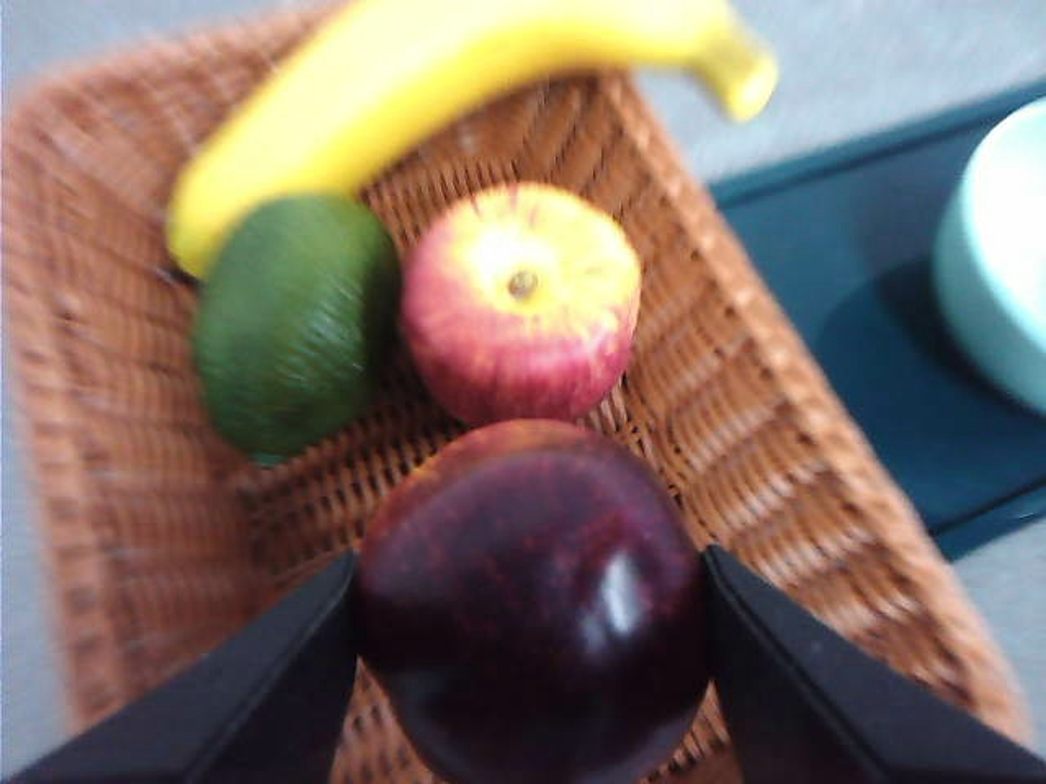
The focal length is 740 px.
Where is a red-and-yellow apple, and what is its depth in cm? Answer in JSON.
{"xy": [520, 302], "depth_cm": 19.7}
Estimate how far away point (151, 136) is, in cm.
25.6
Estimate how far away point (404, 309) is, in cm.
20.6
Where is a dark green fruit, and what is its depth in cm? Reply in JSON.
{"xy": [295, 327], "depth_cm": 20.4}
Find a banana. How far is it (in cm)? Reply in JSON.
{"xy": [442, 82], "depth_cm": 22.8}
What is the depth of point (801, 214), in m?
0.300
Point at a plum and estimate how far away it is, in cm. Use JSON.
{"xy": [531, 600], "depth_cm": 9.6}
